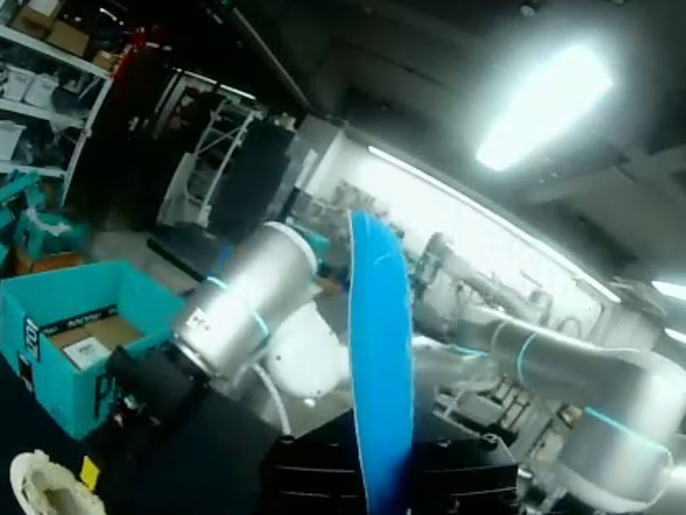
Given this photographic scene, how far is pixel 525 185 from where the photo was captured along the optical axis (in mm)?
4748

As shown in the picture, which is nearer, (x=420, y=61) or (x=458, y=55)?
(x=458, y=55)

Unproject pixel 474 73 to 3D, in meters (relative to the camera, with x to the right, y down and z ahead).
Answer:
(1.300, -1.962, 3.087)

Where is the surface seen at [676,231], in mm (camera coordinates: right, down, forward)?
(3962, -425, 2728)

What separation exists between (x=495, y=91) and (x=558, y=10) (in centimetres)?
155.7

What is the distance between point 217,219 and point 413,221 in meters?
4.282

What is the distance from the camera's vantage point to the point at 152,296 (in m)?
0.789

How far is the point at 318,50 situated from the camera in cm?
447.2

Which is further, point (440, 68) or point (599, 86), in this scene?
point (440, 68)

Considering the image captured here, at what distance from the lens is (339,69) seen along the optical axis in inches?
191.65

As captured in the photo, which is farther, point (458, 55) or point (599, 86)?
point (458, 55)

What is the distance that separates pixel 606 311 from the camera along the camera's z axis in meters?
4.842

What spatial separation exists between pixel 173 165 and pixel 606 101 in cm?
503.3

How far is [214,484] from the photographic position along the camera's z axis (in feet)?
1.644

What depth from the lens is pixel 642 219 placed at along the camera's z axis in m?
3.199

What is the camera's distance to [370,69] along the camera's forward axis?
434.2cm

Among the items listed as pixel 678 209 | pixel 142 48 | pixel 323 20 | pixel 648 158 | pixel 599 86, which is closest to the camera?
pixel 599 86

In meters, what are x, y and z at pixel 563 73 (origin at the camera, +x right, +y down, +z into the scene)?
(1.434, -1.304, 1.773)

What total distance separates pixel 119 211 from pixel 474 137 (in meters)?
4.874

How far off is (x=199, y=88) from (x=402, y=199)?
375.2 cm

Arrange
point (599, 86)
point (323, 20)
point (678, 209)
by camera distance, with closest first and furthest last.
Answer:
point (599, 86) < point (678, 209) < point (323, 20)

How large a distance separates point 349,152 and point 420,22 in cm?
343.4

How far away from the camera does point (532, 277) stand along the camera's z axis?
527.1cm
